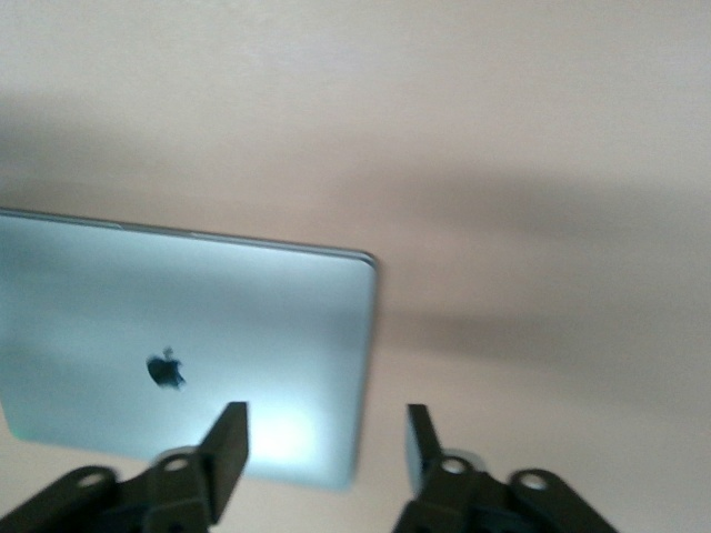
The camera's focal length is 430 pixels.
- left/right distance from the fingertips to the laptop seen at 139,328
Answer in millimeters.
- Left: 152mm.
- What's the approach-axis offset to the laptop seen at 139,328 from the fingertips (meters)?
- 0.160m.
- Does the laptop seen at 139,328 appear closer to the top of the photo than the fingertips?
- Yes.
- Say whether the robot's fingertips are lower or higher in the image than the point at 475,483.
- Higher.
